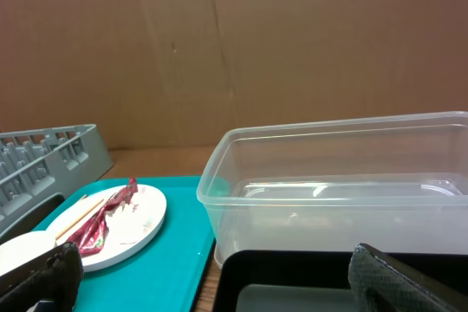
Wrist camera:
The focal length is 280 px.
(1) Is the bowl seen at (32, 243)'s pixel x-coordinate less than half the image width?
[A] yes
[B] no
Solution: A
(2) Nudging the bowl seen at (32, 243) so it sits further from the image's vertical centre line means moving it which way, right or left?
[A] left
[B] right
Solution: A
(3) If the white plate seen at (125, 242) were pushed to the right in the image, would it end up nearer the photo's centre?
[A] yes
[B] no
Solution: A
